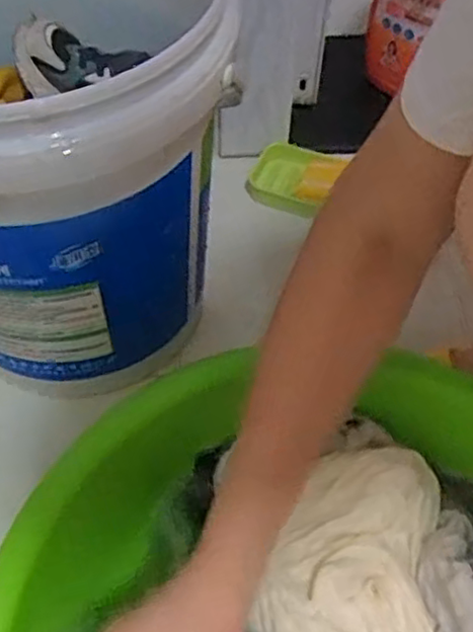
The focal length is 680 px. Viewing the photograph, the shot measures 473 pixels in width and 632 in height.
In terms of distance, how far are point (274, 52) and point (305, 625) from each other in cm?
58.4

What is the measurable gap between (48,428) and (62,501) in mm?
234

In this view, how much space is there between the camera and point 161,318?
61.3 cm

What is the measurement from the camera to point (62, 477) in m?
0.452

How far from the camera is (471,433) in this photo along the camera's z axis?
0.518m

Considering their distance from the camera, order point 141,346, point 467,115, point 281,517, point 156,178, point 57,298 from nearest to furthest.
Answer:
point 467,115, point 281,517, point 156,178, point 57,298, point 141,346

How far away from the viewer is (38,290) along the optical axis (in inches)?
19.65

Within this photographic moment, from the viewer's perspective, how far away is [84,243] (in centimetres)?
46.9

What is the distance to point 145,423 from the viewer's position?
47.8 centimetres

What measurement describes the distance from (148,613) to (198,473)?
176 mm

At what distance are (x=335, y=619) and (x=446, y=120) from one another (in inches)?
12.32

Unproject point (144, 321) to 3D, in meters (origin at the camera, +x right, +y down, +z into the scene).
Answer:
(-0.083, 0.005, 0.600)

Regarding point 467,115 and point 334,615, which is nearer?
point 467,115

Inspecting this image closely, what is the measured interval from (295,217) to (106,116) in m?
0.437

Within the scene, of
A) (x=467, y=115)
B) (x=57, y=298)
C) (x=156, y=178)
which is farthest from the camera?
(x=57, y=298)

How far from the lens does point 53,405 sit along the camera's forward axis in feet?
2.205

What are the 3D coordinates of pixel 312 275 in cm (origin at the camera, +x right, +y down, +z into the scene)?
(4.3, -2.4, 39.7)

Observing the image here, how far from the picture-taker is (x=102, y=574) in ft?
1.699

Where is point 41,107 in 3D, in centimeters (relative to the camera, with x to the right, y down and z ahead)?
(-10.8, -11.5, 35.9)

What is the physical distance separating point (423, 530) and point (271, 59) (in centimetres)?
51.9

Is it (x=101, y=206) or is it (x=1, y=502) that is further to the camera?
(x=1, y=502)

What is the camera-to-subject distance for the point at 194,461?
1.782 ft

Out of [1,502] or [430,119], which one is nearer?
[430,119]
